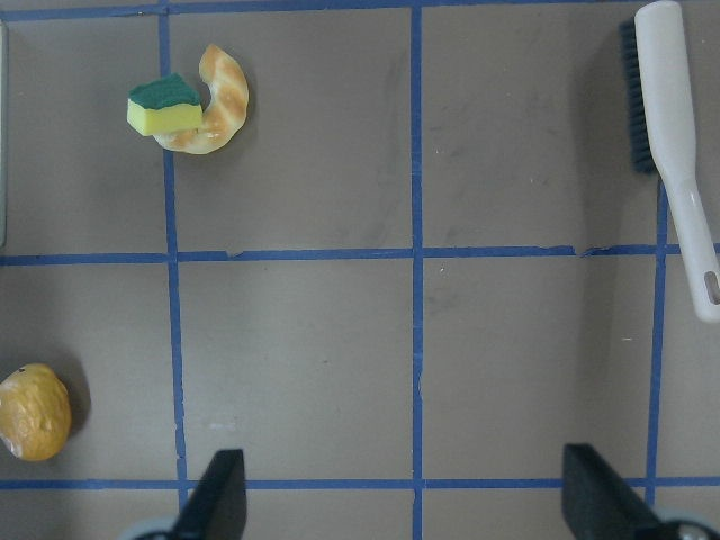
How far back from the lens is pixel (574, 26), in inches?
19.5
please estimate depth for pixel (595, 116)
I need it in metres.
0.503
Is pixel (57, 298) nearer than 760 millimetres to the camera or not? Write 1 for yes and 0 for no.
1
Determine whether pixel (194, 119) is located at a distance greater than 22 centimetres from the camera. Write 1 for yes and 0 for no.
1
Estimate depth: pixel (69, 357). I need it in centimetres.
53.8
